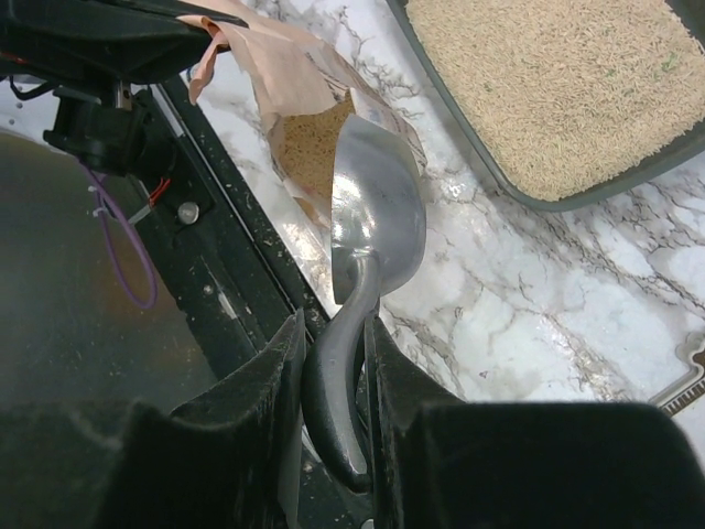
### which of the spot at column 75, row 378 and the spot at column 606, row 177 does the camera see from farther away
The spot at column 75, row 378.

### Depth-wise, which is further back, the spot at column 33, row 153 or the spot at column 284, row 236?
The spot at column 33, row 153.

### What's the depth of the spot at column 509, row 303 in this frame? Round it.
Approximately 0.45 meters.

